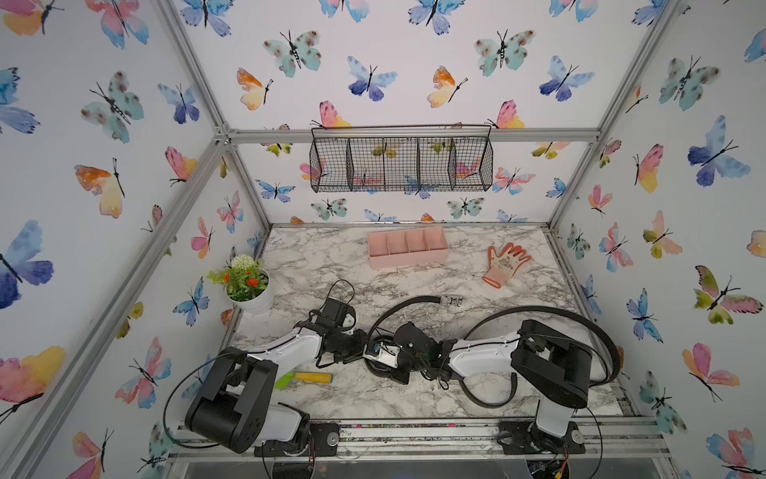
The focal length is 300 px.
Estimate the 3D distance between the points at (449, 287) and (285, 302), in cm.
55.9
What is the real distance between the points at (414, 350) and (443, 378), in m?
0.09
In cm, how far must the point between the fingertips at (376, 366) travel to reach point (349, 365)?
8.1
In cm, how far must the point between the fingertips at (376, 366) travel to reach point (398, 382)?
10.0
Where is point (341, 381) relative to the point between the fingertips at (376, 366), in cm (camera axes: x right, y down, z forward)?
-9.9, 4.3, 0.0
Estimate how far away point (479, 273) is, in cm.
108.3
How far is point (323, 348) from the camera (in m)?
0.67
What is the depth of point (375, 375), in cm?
84.9
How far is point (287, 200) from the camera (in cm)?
118.3
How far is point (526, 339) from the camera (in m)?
0.52
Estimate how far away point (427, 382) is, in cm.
84.9
